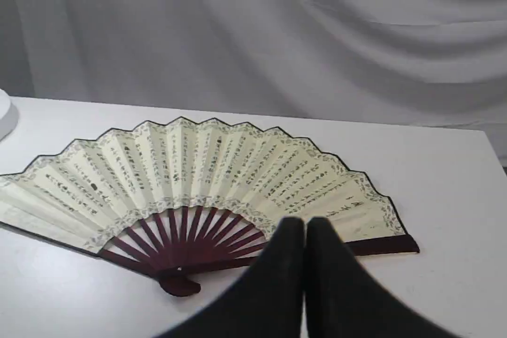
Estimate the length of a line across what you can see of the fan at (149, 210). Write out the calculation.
Actual size ~ 46.1 cm
Edge pixels: (32, 233), (361, 171)
Size in the image = sqrt((361 - 32)**2 + (233 - 171)**2) = 335 px
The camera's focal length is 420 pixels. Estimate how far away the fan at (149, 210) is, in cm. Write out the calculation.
Distance from the camera = focal length * actual size / size in the image = 420 * 46.1 / 335 = 57.8 cm
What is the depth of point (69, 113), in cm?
73.2
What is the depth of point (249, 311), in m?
0.068
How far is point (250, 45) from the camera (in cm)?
154.6
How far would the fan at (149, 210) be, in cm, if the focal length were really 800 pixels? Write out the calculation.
Distance from the camera = focal length * actual size / size in the image = 800 * 46.1 / 335 = 110.1 cm
